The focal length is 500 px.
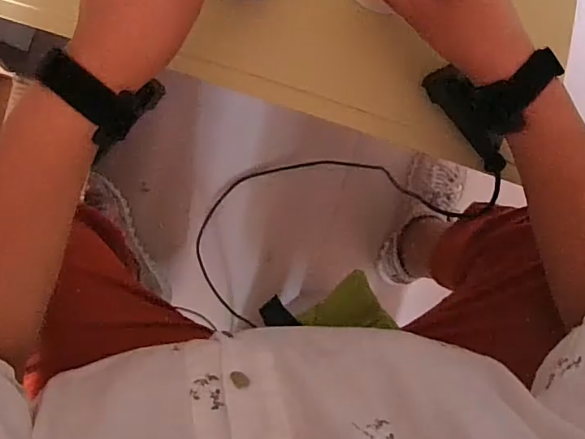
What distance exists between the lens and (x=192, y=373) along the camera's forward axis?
0.274 metres

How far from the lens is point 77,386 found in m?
0.273

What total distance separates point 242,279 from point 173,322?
0.390 meters

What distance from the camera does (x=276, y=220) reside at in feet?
2.728

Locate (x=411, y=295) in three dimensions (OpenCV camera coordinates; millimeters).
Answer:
(209, 138, 862)

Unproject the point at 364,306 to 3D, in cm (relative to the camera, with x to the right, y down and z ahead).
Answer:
(7.9, 9.7, 54.4)

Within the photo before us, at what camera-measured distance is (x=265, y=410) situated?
251 millimetres

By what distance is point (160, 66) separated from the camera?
0.891 feet

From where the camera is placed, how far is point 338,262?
853mm

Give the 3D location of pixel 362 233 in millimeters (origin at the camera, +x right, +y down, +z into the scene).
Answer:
(119, 25, 851)

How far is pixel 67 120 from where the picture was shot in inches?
9.83

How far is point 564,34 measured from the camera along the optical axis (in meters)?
0.386

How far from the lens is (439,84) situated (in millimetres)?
353
